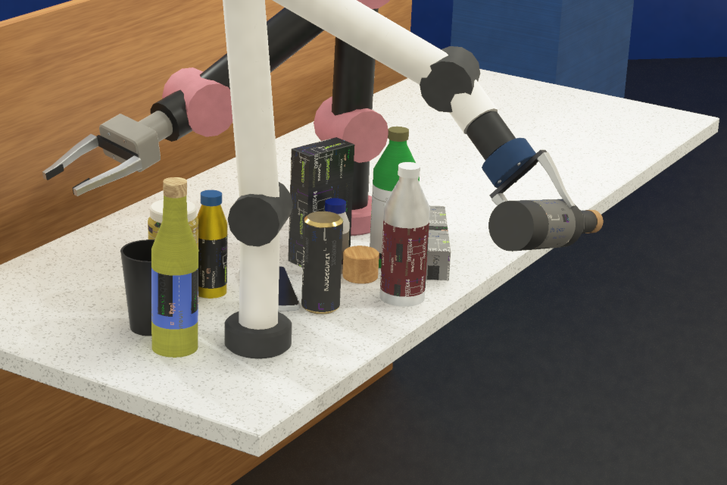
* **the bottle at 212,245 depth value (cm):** 242
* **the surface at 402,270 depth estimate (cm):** 243
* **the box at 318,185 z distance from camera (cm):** 253
